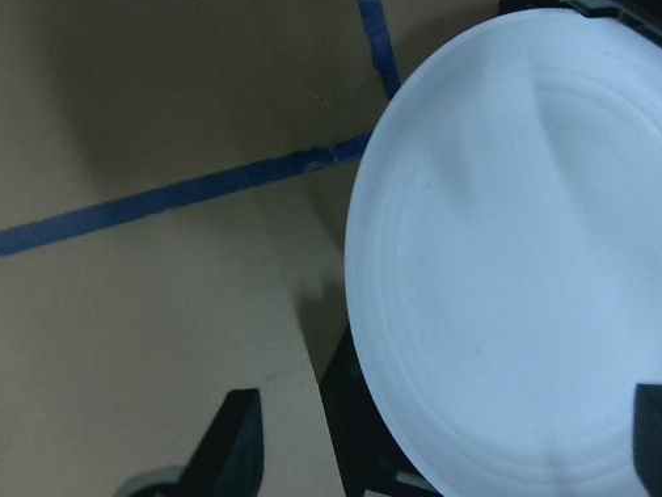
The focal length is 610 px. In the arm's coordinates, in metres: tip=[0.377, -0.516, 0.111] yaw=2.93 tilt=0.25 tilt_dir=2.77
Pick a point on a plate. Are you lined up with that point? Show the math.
Plate: pixel (563, 241)
Going straight down, the gripper lands at: (387, 316)
Gap right in the picture ≈ 0.087 m
Gap up in the picture ≈ 0.015 m
Picture right, in the arm's axes = (cos(yaw), sin(yaw)) = (cos(2.93), sin(2.93)) = (-0.978, 0.210)
Picture up, in the arm's axes = (-sin(yaw), cos(yaw)) = (-0.210, -0.978)
Move = gap right × picture right + gap up × picture up = 0.087 × (-0.978, 0.210) + 0.015 × (-0.210, -0.978) = (-0.088, 0.004) m
New position = tip + move = (0.377, -0.516) + (-0.088, 0.004) = (0.289, -0.512) m
Length of the move = √((-0.088)² + 0.004²) = 0.088 m
Lined up (within 0.02 m)? 0.088 ≥ 0.02, so no
